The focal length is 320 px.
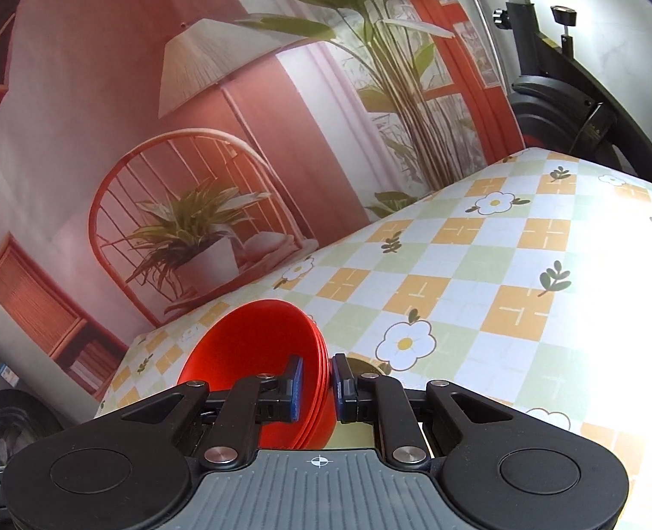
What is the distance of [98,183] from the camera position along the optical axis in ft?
1.589

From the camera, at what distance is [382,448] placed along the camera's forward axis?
0.059 m

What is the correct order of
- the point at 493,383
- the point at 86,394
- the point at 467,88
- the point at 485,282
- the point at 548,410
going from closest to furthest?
the point at 548,410 < the point at 493,383 < the point at 485,282 < the point at 467,88 < the point at 86,394

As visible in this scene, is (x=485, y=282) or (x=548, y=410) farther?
(x=485, y=282)

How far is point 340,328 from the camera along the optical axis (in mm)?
344

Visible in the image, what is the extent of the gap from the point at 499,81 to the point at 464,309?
1.787 ft

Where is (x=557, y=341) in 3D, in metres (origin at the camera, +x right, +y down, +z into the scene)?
(0.181, 0.056, 0.196)

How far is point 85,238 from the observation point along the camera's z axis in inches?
20.65

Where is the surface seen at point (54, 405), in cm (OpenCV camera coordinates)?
(-128.2, 64.2, 99.5)

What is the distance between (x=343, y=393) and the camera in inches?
3.87

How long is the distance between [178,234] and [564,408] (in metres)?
0.649

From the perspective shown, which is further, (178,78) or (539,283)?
(178,78)

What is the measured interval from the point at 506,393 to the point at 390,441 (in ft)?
0.604

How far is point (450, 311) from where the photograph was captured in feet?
0.928

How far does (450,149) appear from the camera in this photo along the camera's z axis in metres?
0.586

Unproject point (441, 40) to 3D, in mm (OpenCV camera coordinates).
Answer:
(226, -440, 482)

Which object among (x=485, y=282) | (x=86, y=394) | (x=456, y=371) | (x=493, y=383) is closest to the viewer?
(x=493, y=383)

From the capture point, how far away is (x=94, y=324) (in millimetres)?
627

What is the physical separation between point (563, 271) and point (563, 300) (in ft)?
0.119

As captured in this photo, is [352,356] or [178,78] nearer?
[352,356]

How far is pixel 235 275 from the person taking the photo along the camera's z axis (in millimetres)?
654

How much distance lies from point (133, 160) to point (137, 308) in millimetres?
343

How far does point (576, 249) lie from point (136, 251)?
71.7 centimetres
